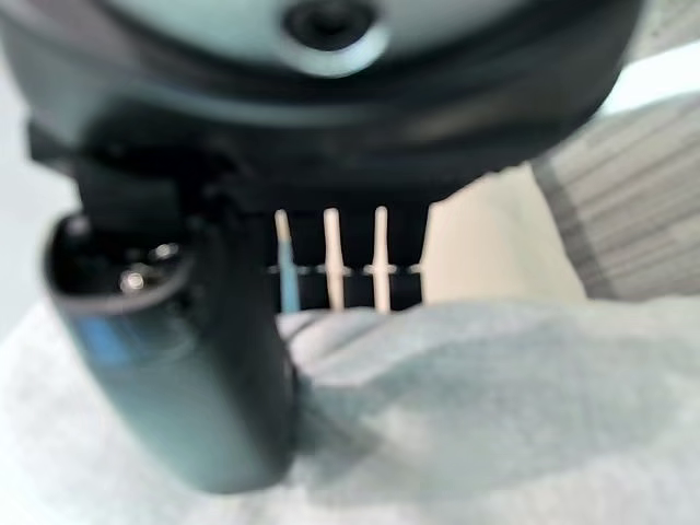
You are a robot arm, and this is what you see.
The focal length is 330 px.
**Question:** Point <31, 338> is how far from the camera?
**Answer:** 5.6in

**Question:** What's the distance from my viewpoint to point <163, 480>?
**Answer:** 4.4in

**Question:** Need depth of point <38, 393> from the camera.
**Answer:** 5.3in

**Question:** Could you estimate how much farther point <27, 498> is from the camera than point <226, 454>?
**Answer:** 1.4in

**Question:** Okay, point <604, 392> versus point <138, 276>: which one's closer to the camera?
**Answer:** point <138, 276>

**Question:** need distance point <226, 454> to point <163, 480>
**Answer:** 2.0in

